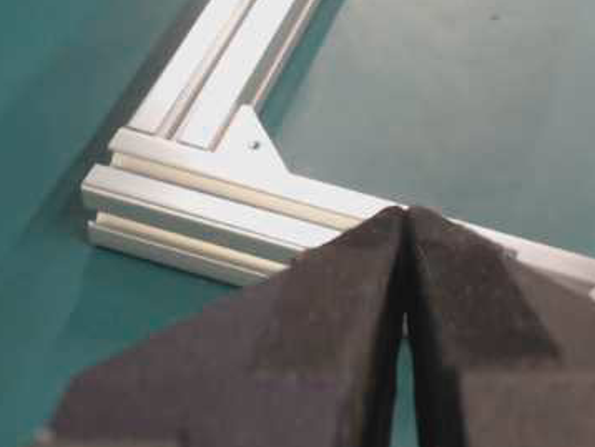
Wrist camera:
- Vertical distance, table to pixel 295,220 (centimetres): 2.2
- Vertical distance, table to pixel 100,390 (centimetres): 22.9
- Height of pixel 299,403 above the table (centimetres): 23.2
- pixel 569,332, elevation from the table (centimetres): 22.6
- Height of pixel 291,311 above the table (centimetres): 22.1
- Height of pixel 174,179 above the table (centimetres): 2.2
